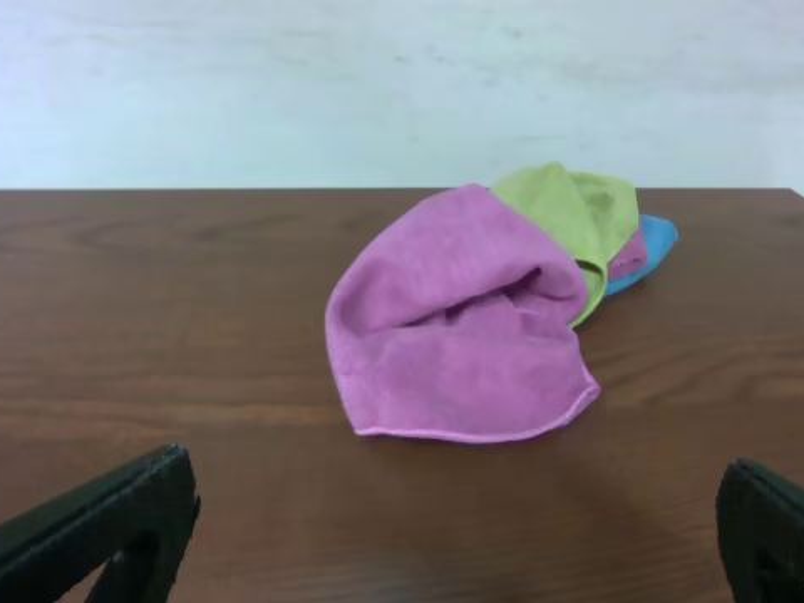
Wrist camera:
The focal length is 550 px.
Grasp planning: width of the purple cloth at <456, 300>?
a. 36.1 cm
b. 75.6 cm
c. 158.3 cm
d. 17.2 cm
d
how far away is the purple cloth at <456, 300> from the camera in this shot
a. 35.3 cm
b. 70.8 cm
a
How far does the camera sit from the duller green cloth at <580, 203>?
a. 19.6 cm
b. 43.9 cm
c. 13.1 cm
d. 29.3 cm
b
